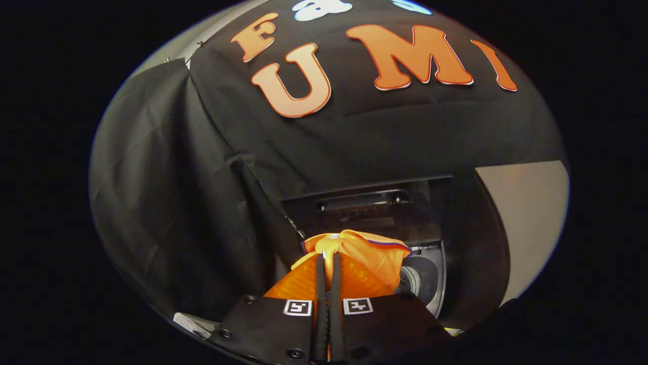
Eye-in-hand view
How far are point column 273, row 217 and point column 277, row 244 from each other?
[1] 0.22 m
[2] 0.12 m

[1]

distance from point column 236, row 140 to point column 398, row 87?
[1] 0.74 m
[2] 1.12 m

[1]

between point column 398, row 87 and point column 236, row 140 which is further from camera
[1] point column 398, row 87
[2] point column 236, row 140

[2]

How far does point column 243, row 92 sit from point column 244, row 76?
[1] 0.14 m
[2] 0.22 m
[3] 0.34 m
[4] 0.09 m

[4]

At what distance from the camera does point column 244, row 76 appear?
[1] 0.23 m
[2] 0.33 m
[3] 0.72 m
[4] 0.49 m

[4]

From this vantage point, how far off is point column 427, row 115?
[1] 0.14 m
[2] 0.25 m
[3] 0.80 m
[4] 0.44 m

[4]

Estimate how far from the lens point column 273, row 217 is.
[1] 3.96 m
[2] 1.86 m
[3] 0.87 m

[3]

